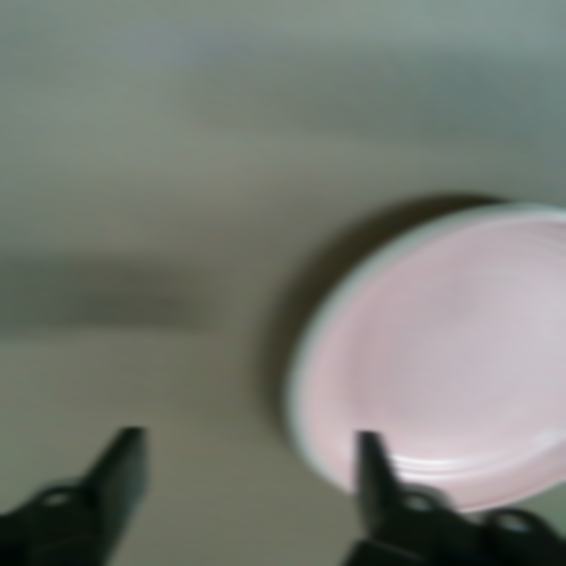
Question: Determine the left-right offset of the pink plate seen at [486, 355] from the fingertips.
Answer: 126 millimetres right

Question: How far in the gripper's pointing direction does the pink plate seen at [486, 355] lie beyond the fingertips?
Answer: 104 millimetres

